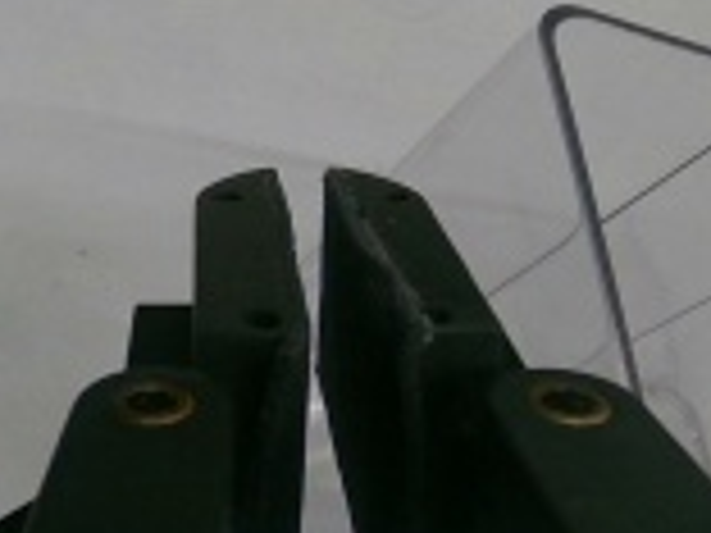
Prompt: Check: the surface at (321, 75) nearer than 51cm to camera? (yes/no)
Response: yes

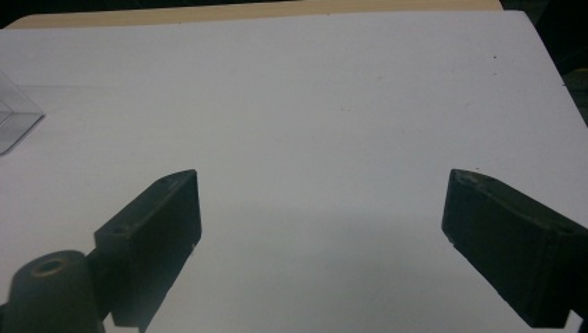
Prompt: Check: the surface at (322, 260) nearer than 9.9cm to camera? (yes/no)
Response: no

